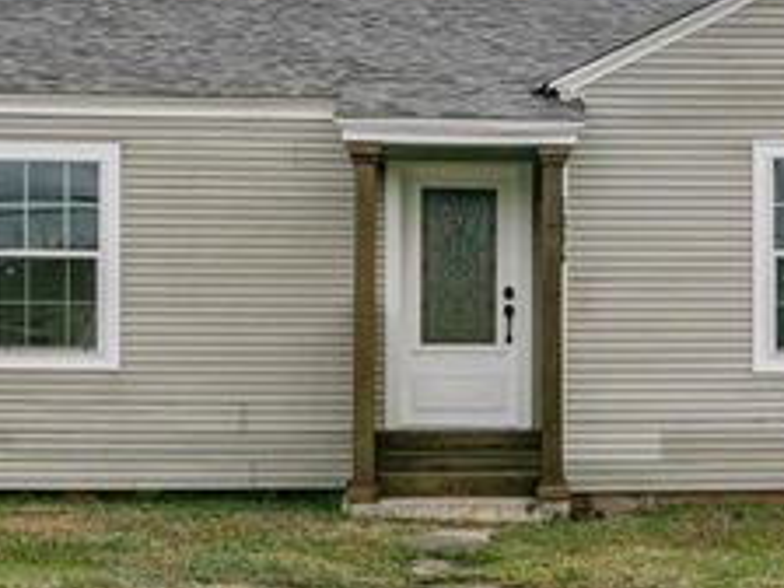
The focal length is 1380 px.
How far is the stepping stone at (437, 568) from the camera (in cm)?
734.0
